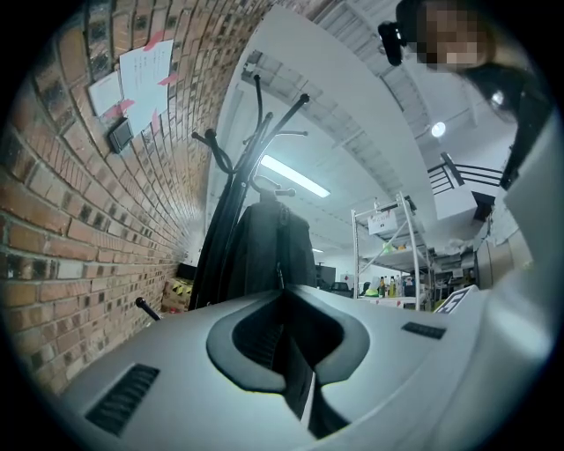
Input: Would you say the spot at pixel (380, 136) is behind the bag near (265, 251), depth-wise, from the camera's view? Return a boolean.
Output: true
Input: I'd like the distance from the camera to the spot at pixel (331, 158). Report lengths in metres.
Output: 1.786
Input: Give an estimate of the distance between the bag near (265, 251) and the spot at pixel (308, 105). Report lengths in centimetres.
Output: 177.9
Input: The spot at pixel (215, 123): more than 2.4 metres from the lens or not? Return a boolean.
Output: false
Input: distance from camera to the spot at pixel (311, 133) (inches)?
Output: 58.6
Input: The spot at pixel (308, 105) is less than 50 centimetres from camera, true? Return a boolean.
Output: false
